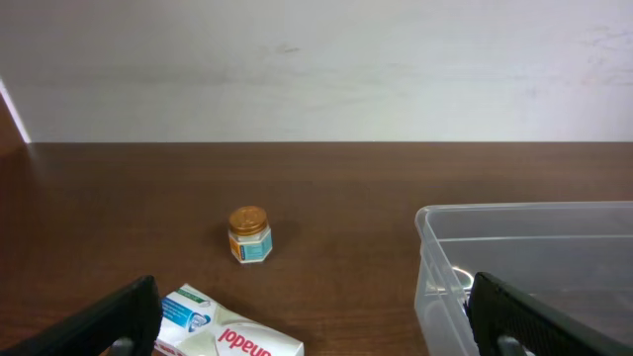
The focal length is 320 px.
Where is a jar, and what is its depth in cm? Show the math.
Location: (249, 228)
Edges: (250, 206), (250, 262)
Size in the image = 262 - 206 = 56 px
Physical size: about 5.9 cm
Distance = focal length * physical size / size in the image = 320 * 5.9 / 56 = 33.7 cm
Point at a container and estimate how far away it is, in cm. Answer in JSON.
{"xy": [555, 246], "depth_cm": 28.9}
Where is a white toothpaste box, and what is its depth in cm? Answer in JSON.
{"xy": [205, 330], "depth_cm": 23.9}
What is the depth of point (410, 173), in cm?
52.2
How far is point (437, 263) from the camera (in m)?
0.212
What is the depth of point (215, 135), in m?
0.627
